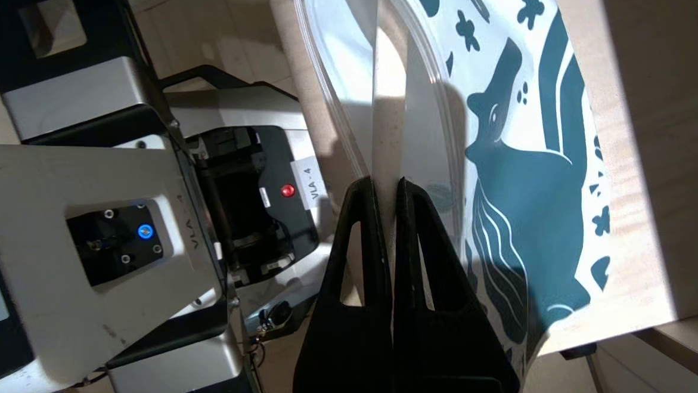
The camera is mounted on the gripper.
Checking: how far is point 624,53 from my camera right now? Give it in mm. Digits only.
252
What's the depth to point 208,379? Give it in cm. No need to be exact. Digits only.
43
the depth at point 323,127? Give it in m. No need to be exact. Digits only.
0.26
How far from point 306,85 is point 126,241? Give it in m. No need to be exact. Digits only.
0.31
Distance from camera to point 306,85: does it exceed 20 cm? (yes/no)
yes
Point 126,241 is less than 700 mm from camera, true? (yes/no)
yes
